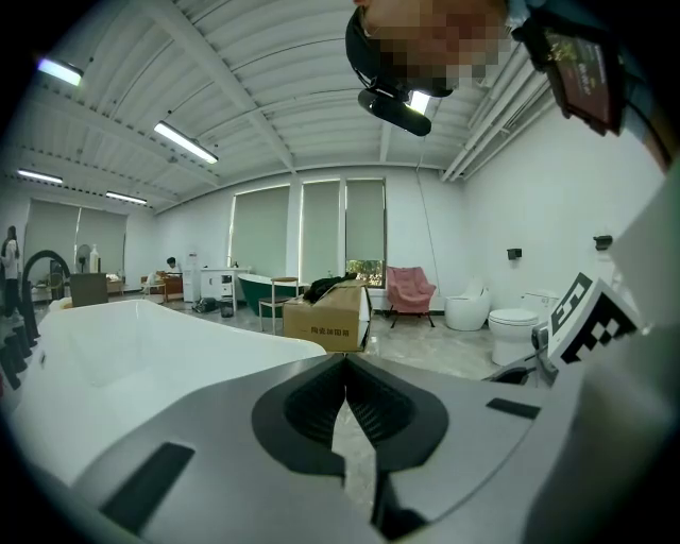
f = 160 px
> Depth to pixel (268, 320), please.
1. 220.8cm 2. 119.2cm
1
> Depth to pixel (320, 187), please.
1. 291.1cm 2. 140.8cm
1
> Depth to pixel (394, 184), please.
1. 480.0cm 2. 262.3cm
2
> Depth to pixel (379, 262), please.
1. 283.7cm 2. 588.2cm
1
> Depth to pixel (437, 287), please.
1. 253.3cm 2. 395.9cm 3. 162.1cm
1
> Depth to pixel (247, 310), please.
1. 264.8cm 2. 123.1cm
1
